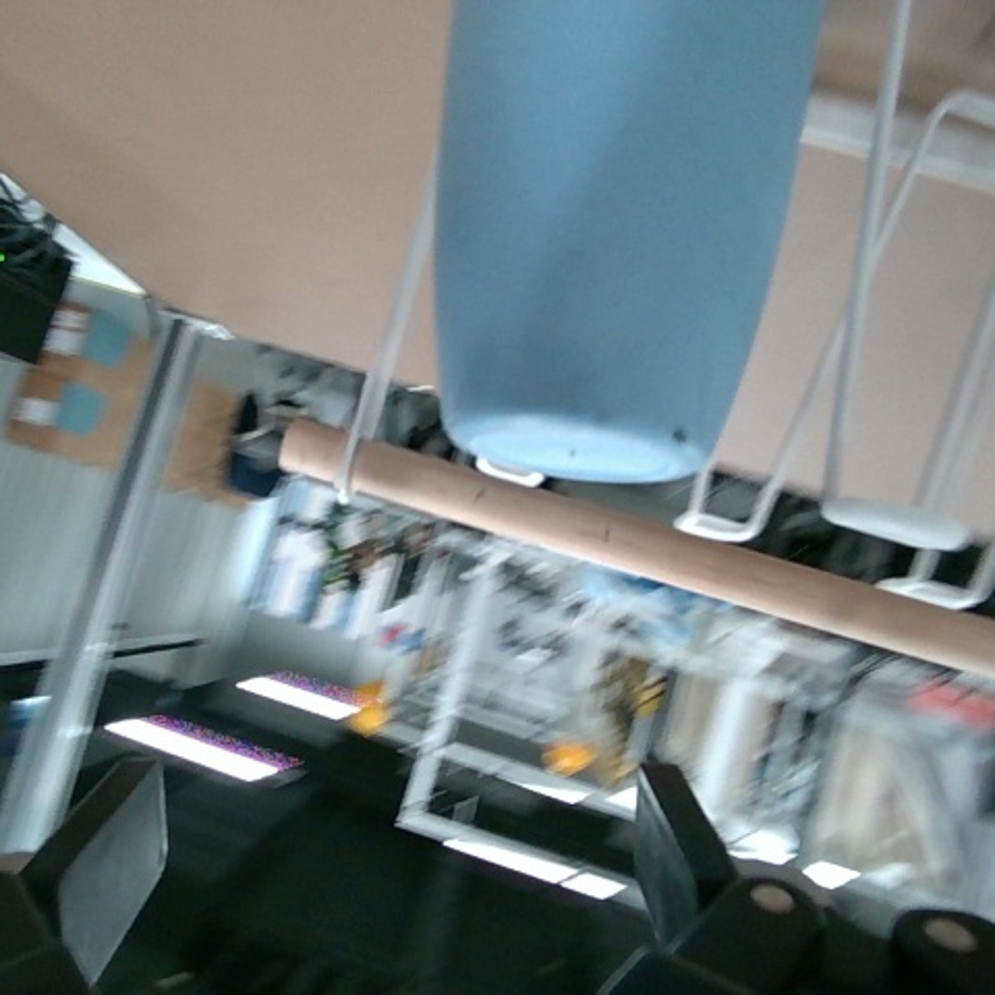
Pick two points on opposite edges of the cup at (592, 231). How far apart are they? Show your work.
Real size ≈ 6.2 cm
Edge pixels: (438, 219), (779, 247)
Apparent size = sqrt((779 - 438)^2 + (247 - 219)^2) = 342 px
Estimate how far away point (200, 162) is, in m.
0.49
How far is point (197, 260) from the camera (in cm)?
69.5
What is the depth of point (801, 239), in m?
0.37
